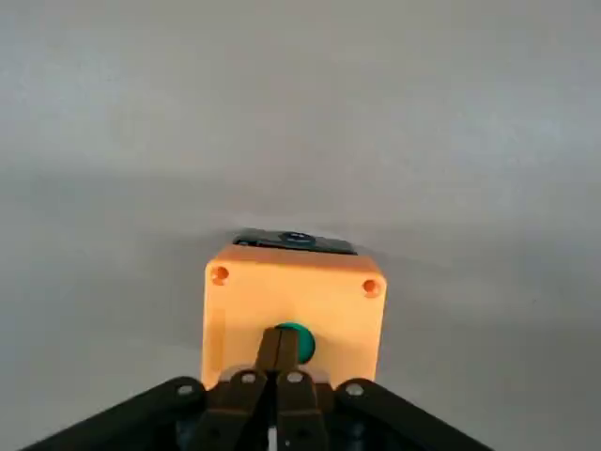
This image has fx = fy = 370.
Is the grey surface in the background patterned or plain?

Plain, with soft shadows

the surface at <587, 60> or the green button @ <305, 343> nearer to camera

the green button @ <305, 343>

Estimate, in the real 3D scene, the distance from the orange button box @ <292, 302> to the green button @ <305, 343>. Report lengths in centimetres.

1.9cm

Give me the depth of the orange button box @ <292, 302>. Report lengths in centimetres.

16.1cm

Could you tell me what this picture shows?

A black robot gripper is positioned over an orange box with a round green button, set against a plain grey surface.

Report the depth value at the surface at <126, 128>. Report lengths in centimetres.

21.9cm

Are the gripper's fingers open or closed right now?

Closed

